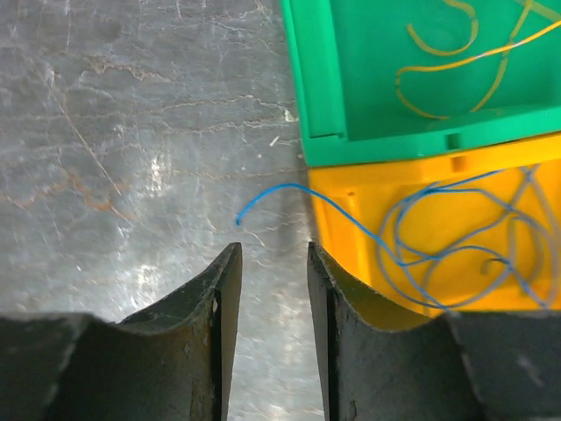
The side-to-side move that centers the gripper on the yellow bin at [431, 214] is 10.4 centimeters right.
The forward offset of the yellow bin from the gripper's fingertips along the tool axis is 5.9 centimeters.
